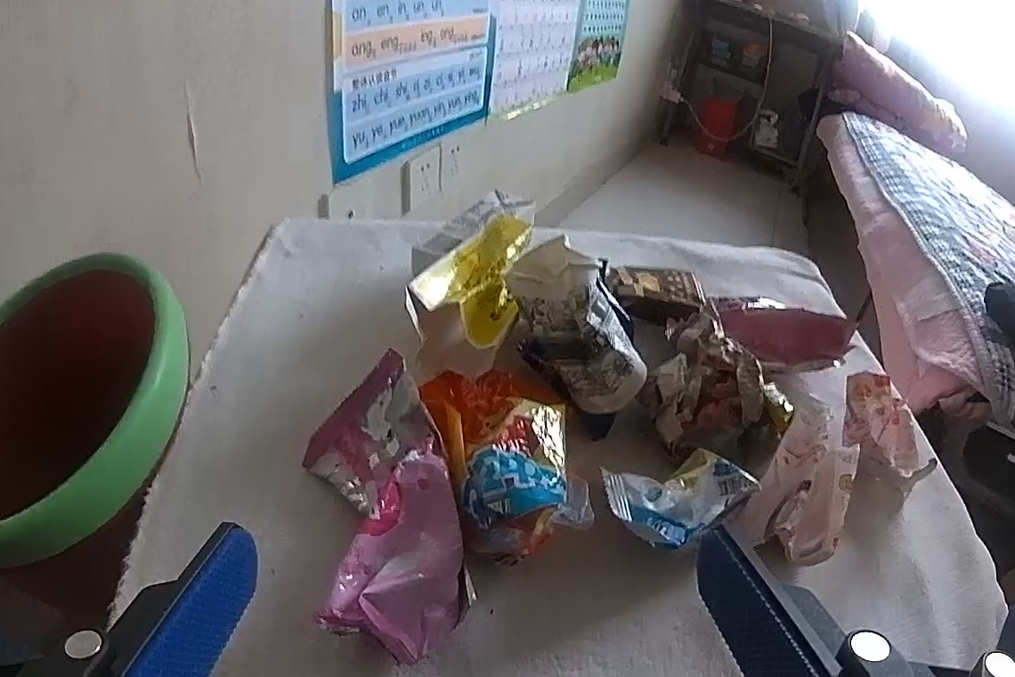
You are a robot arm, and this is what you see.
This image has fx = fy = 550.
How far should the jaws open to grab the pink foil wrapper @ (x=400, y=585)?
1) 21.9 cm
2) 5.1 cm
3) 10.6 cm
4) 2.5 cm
2) 5.1 cm
